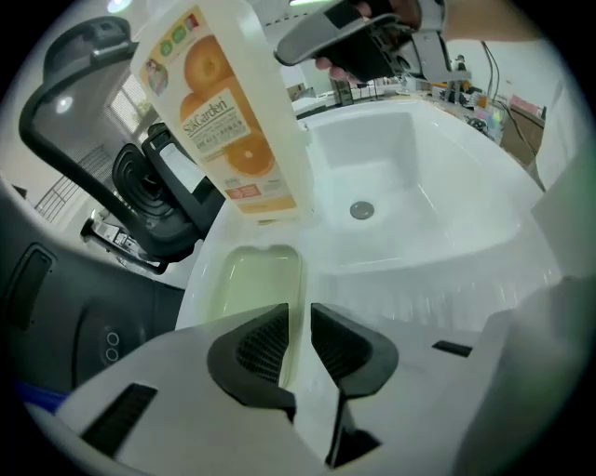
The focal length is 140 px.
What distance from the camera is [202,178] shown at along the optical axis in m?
0.395

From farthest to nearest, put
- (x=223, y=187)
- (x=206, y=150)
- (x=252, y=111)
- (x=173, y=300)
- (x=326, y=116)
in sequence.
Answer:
(x=326, y=116) > (x=173, y=300) > (x=223, y=187) > (x=206, y=150) > (x=252, y=111)

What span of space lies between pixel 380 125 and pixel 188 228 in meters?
0.645

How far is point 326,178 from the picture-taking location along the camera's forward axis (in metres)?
0.401

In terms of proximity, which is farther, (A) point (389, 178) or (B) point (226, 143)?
(A) point (389, 178)

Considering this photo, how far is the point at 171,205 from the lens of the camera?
36.4cm

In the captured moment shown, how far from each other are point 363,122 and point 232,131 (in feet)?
1.229

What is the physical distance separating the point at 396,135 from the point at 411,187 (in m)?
0.160

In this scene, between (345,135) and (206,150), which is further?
(345,135)

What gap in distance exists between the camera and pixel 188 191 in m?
0.354

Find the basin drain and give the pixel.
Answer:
[363,211]

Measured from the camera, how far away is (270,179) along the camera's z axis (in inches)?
4.87

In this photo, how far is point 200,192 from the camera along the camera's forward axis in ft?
1.279

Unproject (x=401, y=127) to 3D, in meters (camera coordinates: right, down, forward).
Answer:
(0.282, -0.299, 0.274)

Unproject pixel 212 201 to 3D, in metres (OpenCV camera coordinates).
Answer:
(-0.293, -0.123, 0.431)

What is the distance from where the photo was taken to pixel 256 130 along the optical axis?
8.8 centimetres

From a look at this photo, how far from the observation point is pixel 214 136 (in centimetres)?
9.0

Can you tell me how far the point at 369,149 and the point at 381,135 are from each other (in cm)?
5.3
